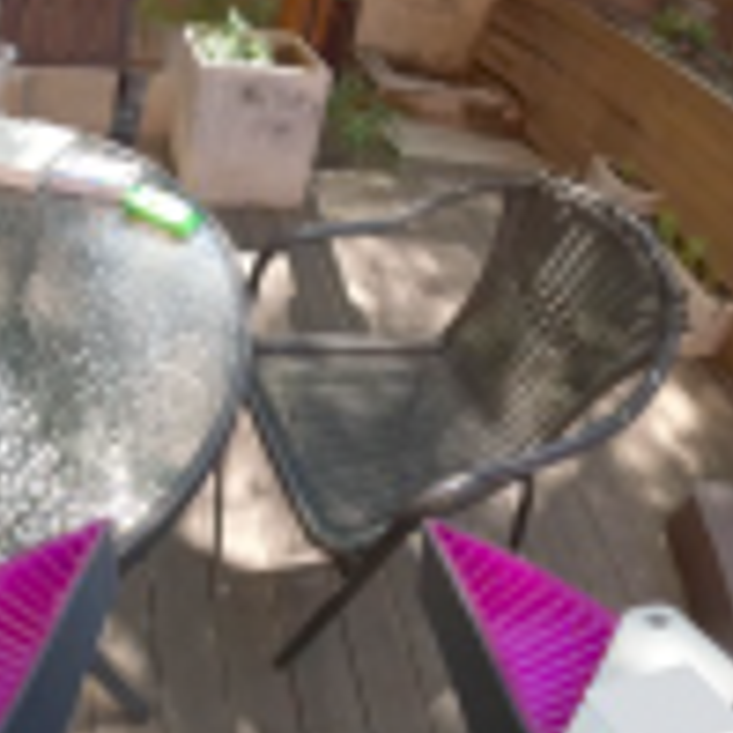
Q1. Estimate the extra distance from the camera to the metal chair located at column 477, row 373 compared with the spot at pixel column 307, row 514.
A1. about 31 cm

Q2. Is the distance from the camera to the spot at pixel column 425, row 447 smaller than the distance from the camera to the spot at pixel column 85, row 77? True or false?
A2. true

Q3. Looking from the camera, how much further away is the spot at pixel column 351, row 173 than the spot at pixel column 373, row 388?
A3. about 146 cm

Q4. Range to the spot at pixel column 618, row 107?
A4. about 271 cm

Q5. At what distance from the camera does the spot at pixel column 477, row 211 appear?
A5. about 263 cm

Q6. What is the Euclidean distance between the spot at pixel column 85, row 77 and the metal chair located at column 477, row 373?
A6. about 199 cm

